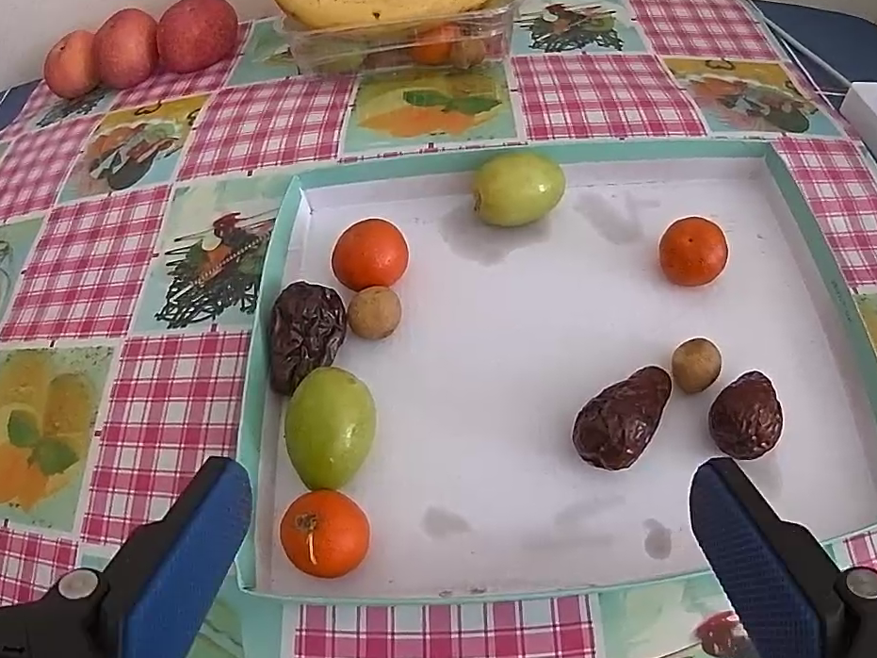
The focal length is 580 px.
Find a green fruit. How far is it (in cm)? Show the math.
Position in the image: (330, 415)
Opposite edges: (284, 428), (374, 428)
Span in the image = 374 − 284 = 90 px
Real span ≈ 3.8 cm
Depth = focal length × real span ÷ span in the image = 580 × 3.8 ÷ 90 = 24.5 cm
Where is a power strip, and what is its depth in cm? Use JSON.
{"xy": [874, 108], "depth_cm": 34.3}
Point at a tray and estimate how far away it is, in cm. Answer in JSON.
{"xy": [477, 491], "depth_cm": 23.8}
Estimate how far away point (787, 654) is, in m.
0.06
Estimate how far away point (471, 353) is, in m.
0.28
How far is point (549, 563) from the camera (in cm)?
21.9
